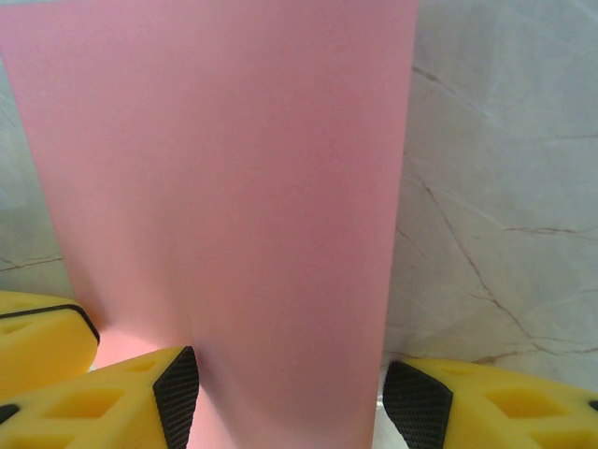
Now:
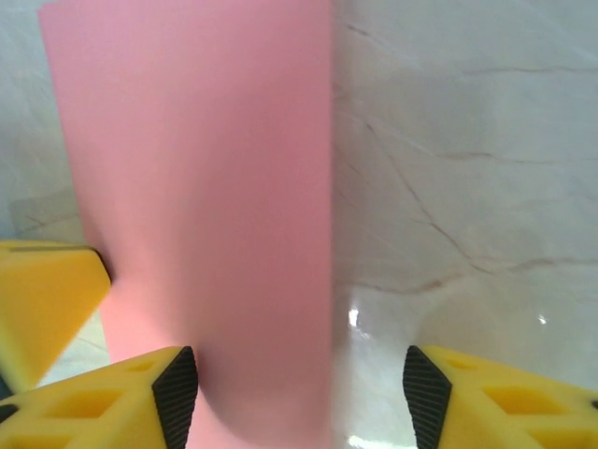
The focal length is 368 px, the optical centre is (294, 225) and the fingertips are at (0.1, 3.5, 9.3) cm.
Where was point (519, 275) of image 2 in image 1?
[587, 358]
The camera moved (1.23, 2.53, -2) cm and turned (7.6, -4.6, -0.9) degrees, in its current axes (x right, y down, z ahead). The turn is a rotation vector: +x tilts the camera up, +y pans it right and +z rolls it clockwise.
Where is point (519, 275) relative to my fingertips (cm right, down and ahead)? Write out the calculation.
Match in image 1: (587, 358)
Lens distortion: small
Corrected for the turn = (587, 358) rotated by (-7.6, 4.6, 0.9) degrees = (657, 435)
Disparity in y = 435 − 275 = 160 px
Pixels from centre = 435 − 225 = 210 px
Depth = (focal length × move down − pixels from centre × move ahead) / disparity = (368 × 2.53 − 210 × (-2)) / 160 = (931.04 − (-420)) / 160 = 1351.04 / 160 = 8.4 cm
Right of the camera = (x − centre x) × depth / focal length = (519 − 294) × 8.4 / 368 = 5.1 cm
Down from the camera = (y − centre y) × depth / focal length = (275 − 225) × 8.4 / 368 = 1.1 cm
Offset = (right, down, depth) − fingertips = (5.1, 1.1, 8.4) − (0.1, 3.5, 9.3) = (5.0, -2.4, -0.9) cm
Between the fingers? no
